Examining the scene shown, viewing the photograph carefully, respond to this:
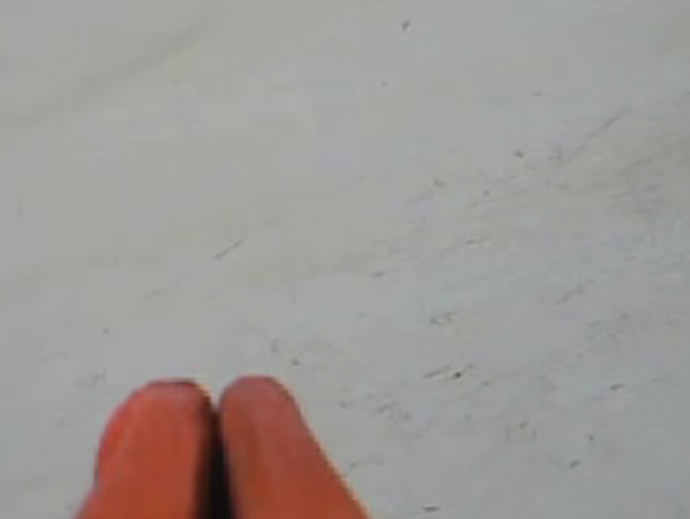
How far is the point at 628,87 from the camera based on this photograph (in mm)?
413

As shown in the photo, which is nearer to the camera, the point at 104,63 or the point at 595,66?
the point at 595,66

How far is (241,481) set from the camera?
97mm

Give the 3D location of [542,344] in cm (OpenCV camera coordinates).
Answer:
(5.3, 2.3, 33.7)

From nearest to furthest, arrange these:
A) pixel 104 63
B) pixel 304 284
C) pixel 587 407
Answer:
pixel 587 407, pixel 304 284, pixel 104 63

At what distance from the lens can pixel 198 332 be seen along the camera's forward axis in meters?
0.36

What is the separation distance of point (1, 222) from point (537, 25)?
0.700 ft

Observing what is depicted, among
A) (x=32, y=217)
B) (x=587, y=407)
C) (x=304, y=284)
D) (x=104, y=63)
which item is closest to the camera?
(x=587, y=407)

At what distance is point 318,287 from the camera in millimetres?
369

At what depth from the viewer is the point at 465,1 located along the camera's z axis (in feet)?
1.56

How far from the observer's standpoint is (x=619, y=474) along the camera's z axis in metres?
0.30

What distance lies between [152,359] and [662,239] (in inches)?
6.05

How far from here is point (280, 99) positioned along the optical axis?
448mm

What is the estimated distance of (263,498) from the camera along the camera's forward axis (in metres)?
0.09

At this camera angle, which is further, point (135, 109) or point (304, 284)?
point (135, 109)

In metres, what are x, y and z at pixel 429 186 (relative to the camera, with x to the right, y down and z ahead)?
(0.027, -0.024, 0.394)

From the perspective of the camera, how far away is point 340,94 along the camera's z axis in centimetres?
44.3

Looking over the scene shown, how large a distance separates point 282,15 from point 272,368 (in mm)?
200

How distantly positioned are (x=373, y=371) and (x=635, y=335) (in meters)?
0.07

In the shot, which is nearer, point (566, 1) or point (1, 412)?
point (1, 412)

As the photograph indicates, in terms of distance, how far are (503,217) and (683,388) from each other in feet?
0.27

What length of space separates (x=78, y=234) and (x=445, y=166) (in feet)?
0.42

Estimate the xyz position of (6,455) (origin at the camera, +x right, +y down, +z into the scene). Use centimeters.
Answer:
(-9.8, 5.7, 34.1)
